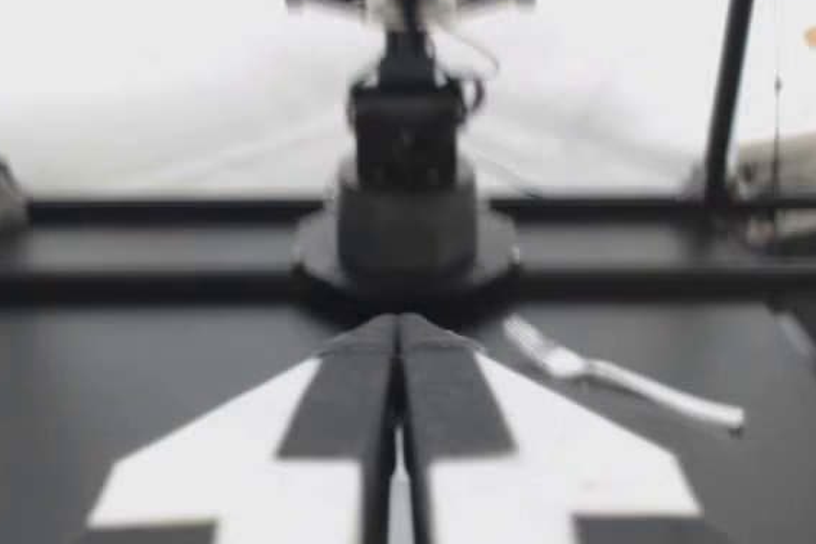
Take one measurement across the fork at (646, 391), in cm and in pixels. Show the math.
True size: about 18.4 cm
Edges: (506, 334), (739, 430)
Apparent size = sqrt((739 - 506)^2 + (430 - 334)^2) = 252 px
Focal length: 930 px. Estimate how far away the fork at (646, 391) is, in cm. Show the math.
Distance from the camera = focal length * true size / apparent size = 930 * 18.4 / 252 = 67.9 cm
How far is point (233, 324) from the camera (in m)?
0.737
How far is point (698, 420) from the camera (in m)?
0.631
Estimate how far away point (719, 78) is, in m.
0.892
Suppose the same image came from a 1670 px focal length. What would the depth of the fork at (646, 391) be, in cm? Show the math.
Distance from the camera = focal length * true size / apparent size = 1670 * 18.4 / 252 = 121.9 cm
